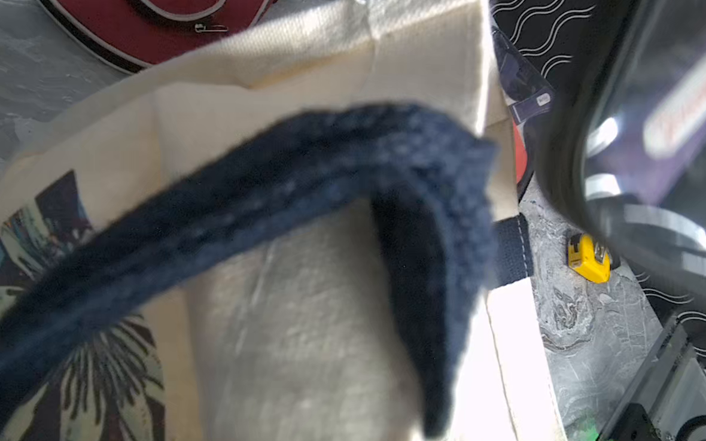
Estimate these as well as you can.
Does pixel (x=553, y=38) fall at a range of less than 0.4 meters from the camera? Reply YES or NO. NO
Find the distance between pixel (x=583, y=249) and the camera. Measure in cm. 56.5 centimeters
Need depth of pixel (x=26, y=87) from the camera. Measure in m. 0.268 meters
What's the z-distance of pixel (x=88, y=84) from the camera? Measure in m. 0.294 meters
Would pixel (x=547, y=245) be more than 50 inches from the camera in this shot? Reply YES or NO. NO
